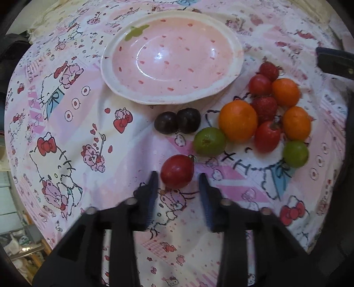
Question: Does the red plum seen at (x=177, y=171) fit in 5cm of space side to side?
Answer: yes

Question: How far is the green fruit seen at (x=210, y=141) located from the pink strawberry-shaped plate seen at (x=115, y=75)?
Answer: Best guess: 14.2cm.

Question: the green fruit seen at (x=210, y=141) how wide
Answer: Maybe 3.2cm.

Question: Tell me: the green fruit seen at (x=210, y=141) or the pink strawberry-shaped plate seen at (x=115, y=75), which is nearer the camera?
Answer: That would be the green fruit.

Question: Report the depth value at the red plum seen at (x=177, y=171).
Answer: About 10.7cm.

